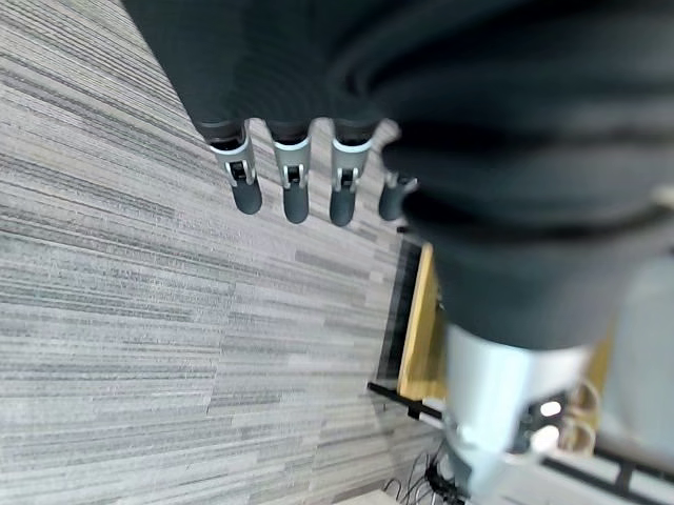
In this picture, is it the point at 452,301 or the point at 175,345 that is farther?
the point at 175,345

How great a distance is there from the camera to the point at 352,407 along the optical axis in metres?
0.972

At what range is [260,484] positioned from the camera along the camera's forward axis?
775 millimetres

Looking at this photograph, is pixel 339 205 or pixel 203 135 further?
pixel 339 205

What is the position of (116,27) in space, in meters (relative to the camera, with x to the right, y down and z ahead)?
(-0.348, -0.374, 0.492)

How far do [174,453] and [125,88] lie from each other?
647 mm

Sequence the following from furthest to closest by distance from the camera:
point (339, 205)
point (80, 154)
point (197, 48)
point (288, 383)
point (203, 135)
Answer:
point (288, 383) > point (80, 154) > point (339, 205) > point (203, 135) > point (197, 48)

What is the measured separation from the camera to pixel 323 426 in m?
0.899

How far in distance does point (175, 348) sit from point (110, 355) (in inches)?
3.98

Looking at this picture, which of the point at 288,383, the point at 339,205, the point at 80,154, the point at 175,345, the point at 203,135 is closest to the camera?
the point at 203,135

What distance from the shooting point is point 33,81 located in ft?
1.428

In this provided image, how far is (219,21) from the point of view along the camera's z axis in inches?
2.23

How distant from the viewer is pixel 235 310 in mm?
688

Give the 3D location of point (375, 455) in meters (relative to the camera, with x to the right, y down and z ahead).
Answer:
(0.098, 0.593, 1.072)

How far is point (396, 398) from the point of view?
0.952 metres

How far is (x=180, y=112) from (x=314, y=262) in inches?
16.24

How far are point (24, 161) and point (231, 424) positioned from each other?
581 mm

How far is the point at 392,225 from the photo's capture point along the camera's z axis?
1.018m

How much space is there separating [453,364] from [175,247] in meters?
0.612

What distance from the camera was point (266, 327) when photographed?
746 mm

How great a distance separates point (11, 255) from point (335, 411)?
2.525ft

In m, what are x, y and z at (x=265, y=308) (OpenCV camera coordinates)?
(-0.179, 0.081, 0.739)

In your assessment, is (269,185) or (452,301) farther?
(269,185)
